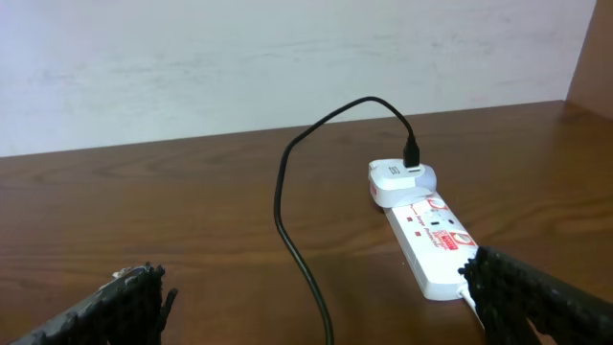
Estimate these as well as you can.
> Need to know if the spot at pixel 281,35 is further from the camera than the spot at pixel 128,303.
yes
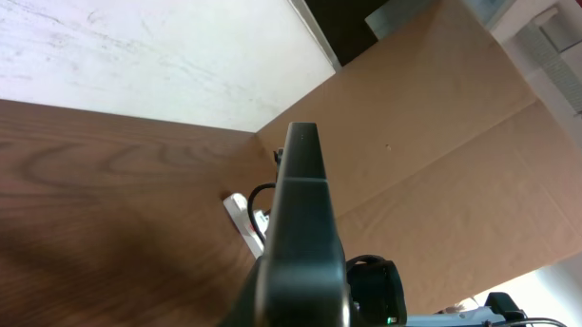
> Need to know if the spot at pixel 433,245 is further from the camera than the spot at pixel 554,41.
no
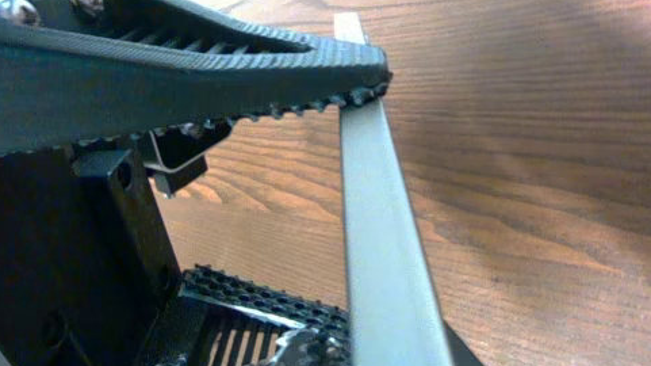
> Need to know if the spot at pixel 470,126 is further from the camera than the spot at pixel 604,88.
yes
